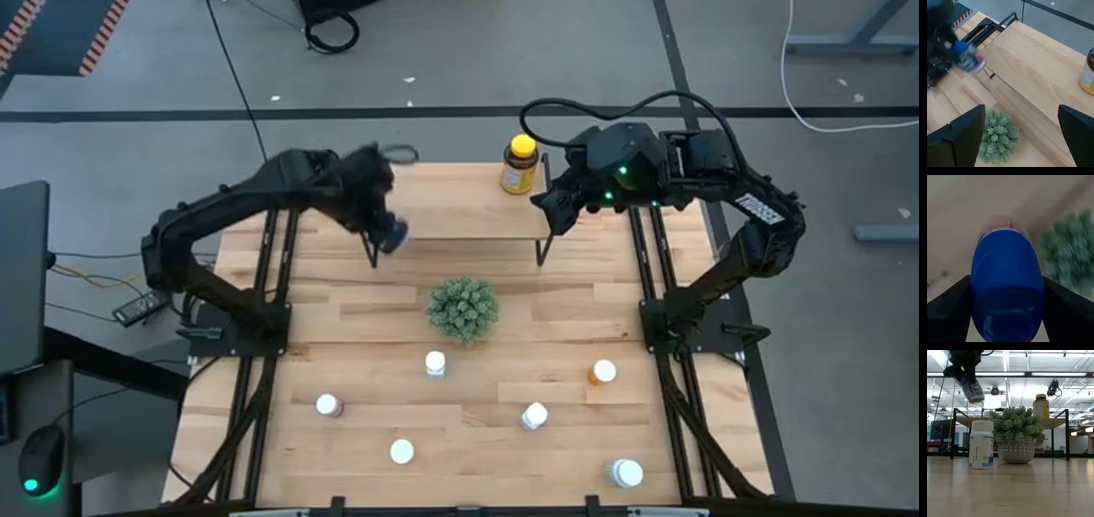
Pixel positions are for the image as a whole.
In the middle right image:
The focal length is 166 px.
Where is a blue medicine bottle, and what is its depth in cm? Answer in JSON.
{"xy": [1005, 290], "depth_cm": 8.2}
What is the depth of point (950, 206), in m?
0.201
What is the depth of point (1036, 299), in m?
0.084
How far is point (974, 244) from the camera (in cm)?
20.4
